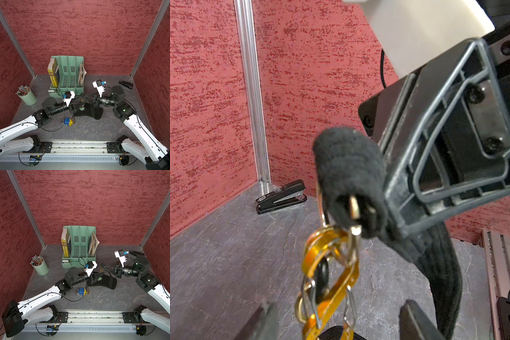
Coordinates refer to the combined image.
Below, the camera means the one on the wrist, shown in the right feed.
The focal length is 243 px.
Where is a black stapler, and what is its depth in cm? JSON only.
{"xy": [280, 196], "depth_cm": 71.0}
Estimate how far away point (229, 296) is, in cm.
46.6
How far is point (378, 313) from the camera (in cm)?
44.3
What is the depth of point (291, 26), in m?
0.670
